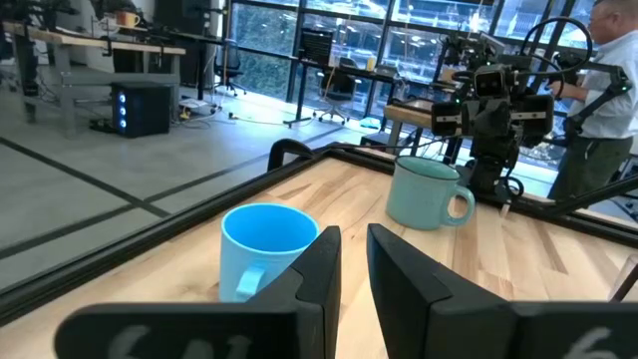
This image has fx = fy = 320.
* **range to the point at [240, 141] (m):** 3.605
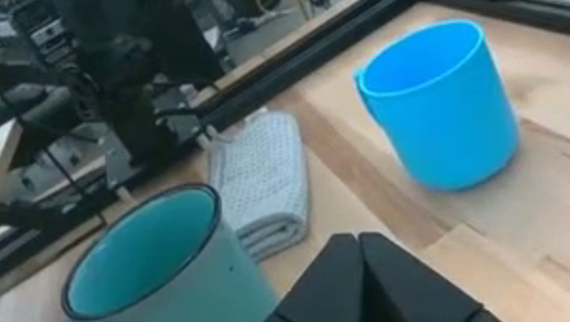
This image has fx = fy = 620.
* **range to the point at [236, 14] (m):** 3.561
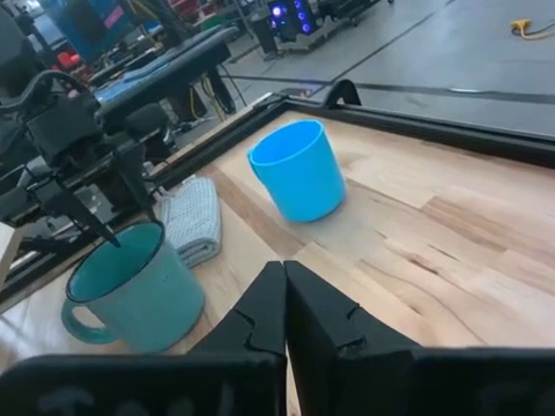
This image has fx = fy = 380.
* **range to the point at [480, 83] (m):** 2.319
